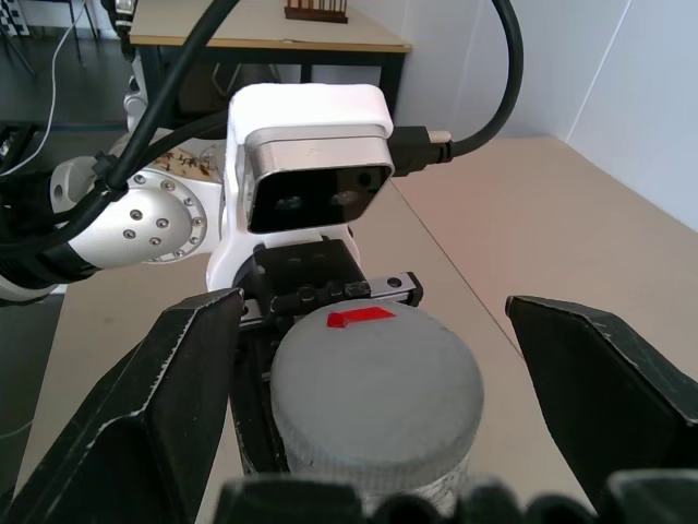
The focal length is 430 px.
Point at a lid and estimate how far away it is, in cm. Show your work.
Pixel: (376, 381)
Edges: (271, 368), (475, 432)
Size in pixels = sqrt((475 - 271)^2 + (432 - 368)^2) = 214 px
Actual size: about 4.6 cm
Depth = focal length * actual size / size in pixels = 430 * 4.6 / 214 = 9.2 cm
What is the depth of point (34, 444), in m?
0.284
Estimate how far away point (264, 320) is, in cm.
13.4
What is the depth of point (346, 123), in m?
0.117
